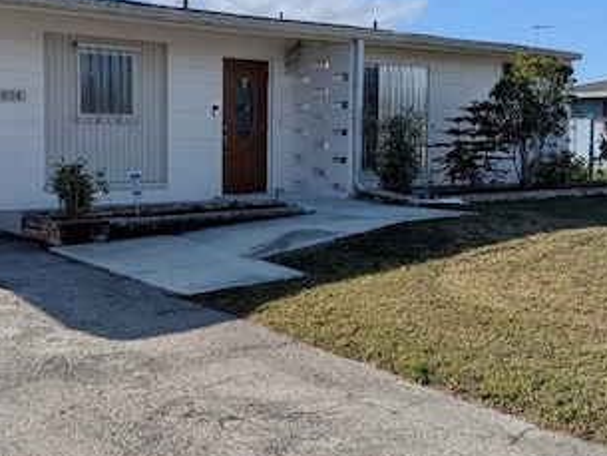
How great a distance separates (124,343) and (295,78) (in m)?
8.77

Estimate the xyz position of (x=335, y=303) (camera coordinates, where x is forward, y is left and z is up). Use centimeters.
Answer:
(689, -24, -59)

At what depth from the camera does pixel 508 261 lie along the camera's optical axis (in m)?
8.52

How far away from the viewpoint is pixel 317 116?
13.7 m

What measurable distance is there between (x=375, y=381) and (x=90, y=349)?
1.83 meters

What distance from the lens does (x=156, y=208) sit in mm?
11027

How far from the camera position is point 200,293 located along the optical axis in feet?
23.7

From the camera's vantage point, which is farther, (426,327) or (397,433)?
(426,327)

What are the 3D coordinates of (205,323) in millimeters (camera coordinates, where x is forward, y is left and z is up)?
(6365, 714, -696)

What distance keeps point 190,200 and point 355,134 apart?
2760 mm

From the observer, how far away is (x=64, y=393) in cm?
473

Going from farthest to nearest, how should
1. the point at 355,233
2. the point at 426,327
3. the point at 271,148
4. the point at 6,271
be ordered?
1. the point at 271,148
2. the point at 355,233
3. the point at 6,271
4. the point at 426,327

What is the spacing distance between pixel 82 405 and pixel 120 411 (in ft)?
0.75

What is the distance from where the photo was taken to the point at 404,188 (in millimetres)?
13672

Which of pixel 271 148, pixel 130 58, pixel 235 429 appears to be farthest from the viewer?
pixel 271 148

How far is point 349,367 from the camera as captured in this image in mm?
5501

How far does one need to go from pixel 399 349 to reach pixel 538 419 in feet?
4.21

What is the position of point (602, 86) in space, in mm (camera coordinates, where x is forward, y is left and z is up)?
(29337, -9714, 4630)

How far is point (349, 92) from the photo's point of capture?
13296 mm

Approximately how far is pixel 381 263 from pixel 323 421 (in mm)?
3908

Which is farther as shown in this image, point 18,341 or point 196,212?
point 196,212

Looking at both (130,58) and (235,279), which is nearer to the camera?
(235,279)

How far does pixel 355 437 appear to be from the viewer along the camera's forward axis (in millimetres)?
4319
